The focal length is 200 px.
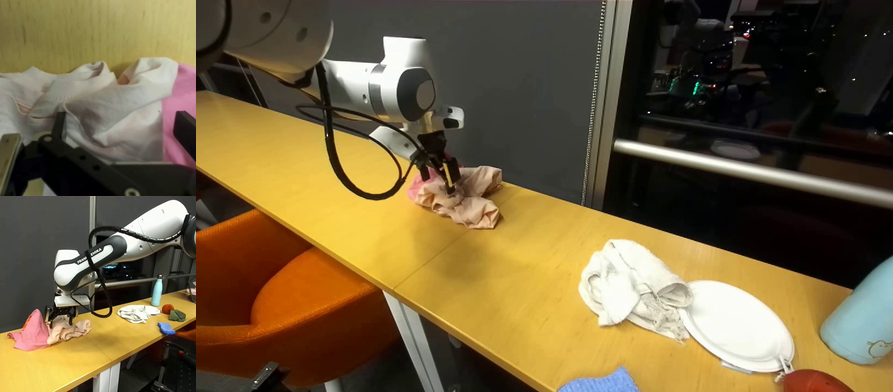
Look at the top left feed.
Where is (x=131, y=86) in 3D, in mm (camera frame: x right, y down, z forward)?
(26, -9, 157)

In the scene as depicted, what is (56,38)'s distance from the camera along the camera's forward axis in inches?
7.76

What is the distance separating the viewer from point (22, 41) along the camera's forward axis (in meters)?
0.193

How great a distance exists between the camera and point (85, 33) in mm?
199

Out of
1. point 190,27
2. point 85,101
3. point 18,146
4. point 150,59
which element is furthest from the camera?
point 190,27

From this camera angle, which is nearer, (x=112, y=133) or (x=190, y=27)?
(x=112, y=133)

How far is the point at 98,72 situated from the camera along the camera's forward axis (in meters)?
0.193

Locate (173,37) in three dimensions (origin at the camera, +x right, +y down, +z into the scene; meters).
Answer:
(0.078, -0.063, 0.214)

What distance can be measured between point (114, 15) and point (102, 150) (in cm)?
12.8

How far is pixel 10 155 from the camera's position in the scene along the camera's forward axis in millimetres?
96

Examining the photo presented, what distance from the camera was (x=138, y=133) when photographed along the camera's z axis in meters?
0.163

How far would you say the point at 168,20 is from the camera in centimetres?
20.6

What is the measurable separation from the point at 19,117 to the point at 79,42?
0.309 ft

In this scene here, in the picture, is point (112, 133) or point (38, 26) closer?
point (112, 133)

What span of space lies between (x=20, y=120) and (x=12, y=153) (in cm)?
7.7

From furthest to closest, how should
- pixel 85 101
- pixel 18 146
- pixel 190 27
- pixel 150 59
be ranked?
pixel 190 27
pixel 150 59
pixel 85 101
pixel 18 146

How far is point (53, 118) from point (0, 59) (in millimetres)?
89

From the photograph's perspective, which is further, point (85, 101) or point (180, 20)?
point (180, 20)

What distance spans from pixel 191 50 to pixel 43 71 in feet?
0.530

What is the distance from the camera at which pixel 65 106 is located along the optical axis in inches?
6.22

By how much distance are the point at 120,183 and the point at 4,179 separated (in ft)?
0.156

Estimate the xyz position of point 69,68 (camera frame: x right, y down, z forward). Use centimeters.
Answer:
(-3.0, -3.2, 21.1)

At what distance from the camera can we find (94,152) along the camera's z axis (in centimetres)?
16.0
